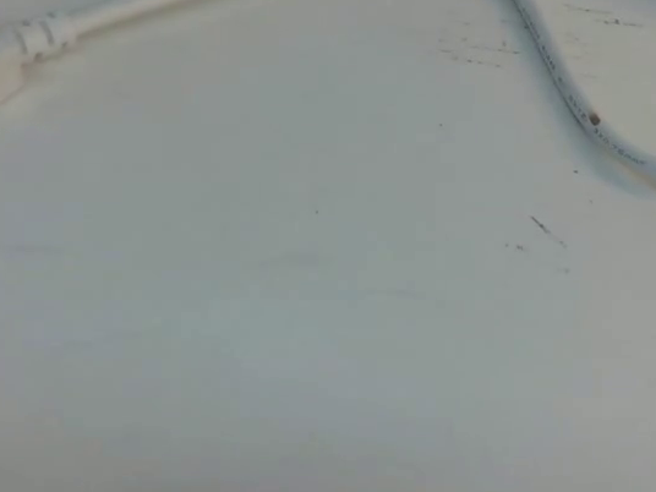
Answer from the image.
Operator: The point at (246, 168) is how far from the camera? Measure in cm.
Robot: 31.6
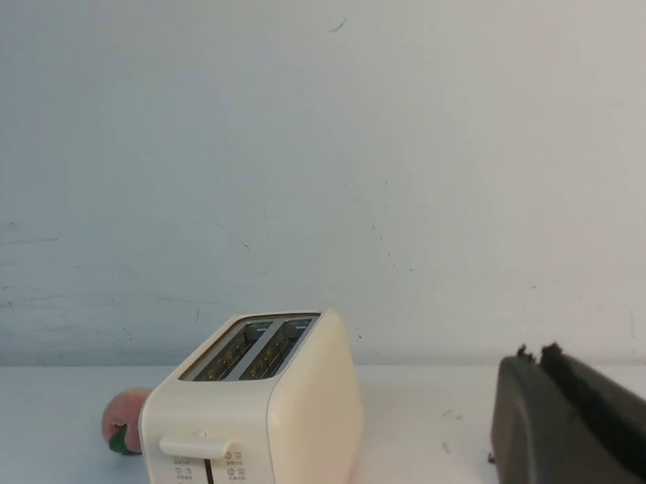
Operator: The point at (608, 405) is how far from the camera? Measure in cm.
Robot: 9.1
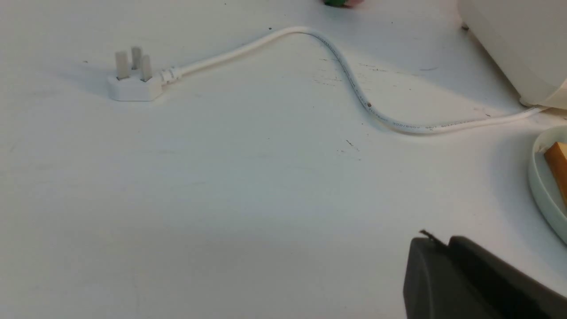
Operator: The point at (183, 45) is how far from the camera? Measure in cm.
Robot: 37.5
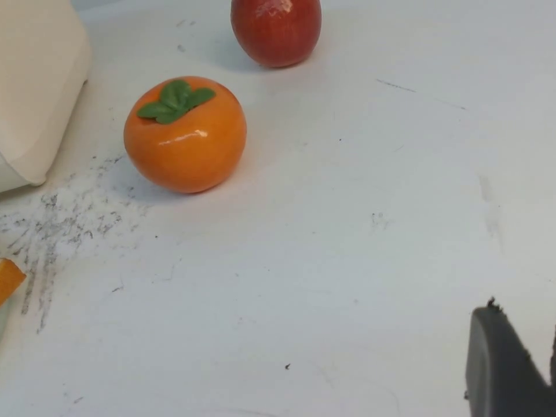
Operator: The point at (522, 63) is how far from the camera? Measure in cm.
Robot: 40.4
